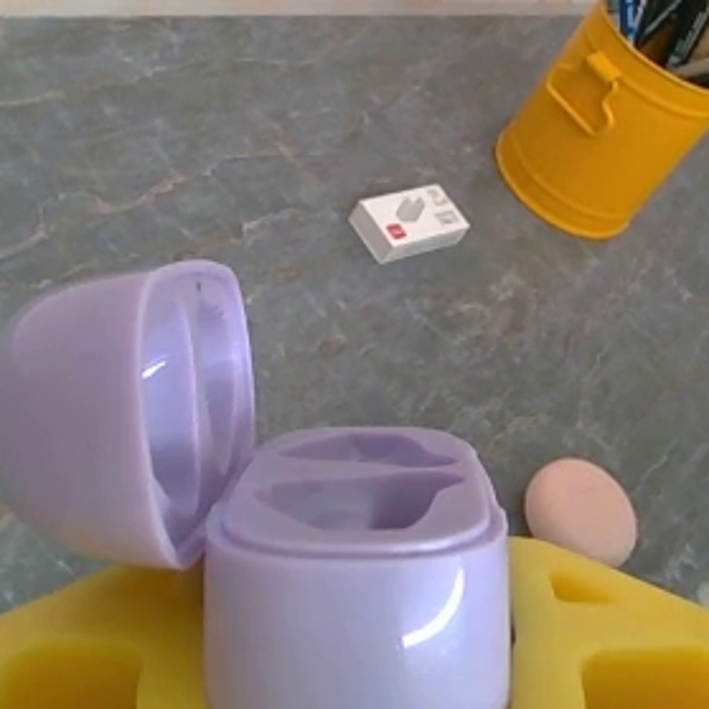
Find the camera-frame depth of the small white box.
roughly 0.496 metres

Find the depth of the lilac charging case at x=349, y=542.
roughly 0.062 metres

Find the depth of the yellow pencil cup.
roughly 0.512 metres

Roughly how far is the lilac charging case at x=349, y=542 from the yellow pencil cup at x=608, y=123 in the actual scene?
roughly 0.475 metres

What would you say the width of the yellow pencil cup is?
roughly 0.087 metres

